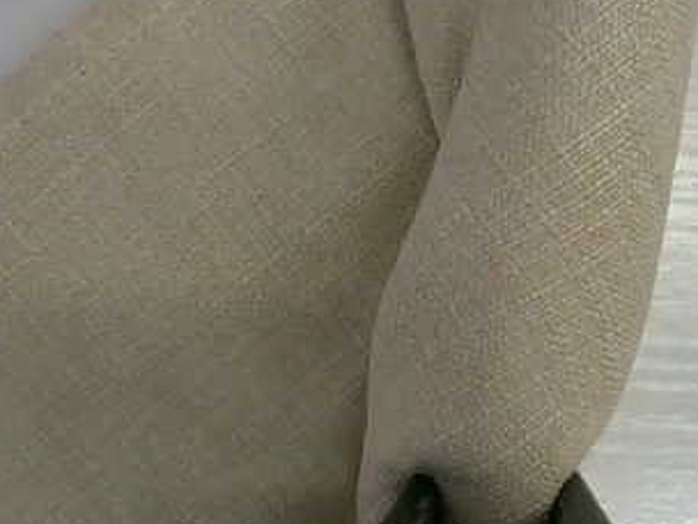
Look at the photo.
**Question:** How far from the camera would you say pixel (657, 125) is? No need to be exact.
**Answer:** 13 centimetres

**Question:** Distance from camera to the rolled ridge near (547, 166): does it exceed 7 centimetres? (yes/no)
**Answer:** Yes

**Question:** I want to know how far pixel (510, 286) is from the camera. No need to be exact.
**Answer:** 12 centimetres

